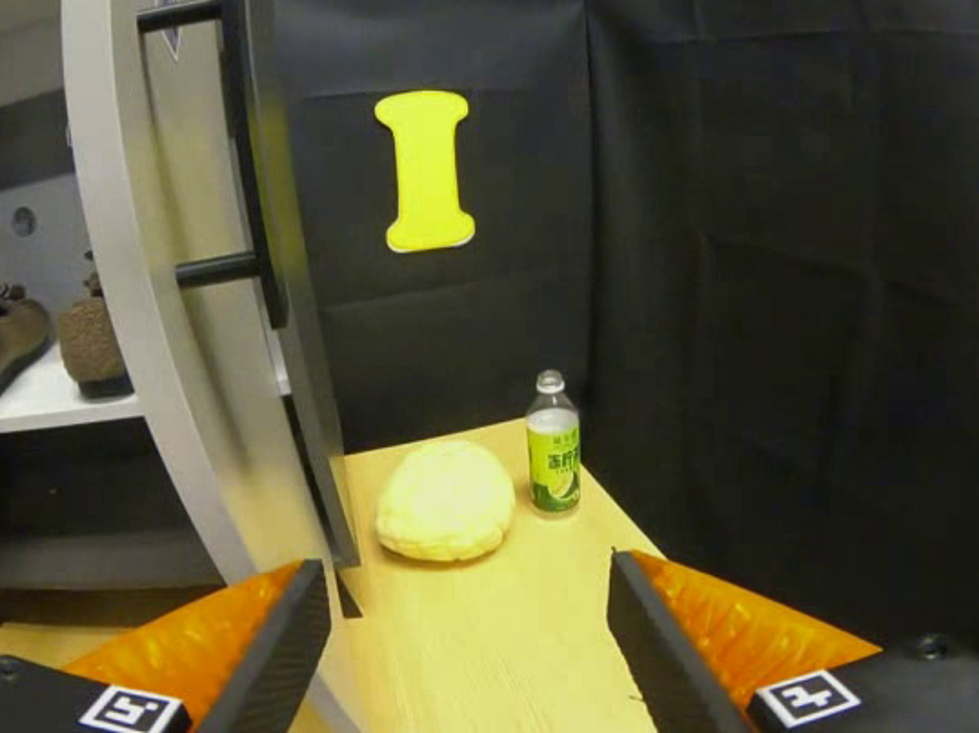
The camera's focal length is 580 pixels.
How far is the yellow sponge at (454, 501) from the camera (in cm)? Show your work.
Real span ≈ 16.4 cm
Edge pixels: (384, 491), (512, 510)
Span in pixels = √((512 - 384)² + (510 - 491)²) = 129 px
Depth = focal length × real span / span in pixels = 580 × 16.4 / 129 = 73.7 cm
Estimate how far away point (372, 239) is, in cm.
107.7
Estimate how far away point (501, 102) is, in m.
1.087
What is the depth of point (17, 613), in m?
0.507
